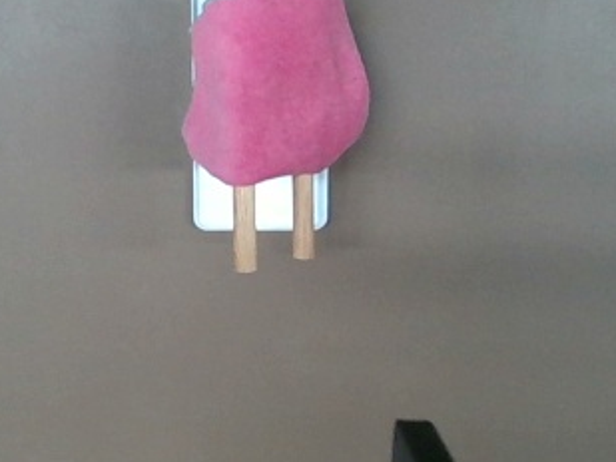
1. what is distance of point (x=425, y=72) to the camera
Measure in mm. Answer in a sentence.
From where the picture was taken, point (x=425, y=72) is about 614mm away.
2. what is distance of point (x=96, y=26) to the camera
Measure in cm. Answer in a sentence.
The distance from the camera to point (x=96, y=26) is 58.2cm.
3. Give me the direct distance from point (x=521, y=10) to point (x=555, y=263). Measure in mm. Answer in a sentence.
Going straight from point (x=521, y=10) to point (x=555, y=263) covers 205mm.
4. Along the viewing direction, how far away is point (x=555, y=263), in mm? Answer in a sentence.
The estimated depth of point (x=555, y=263) from the camera is 655mm.
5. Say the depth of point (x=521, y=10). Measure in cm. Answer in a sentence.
From the lens, point (x=521, y=10) is about 61.0cm away.
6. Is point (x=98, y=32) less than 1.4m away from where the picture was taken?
Yes
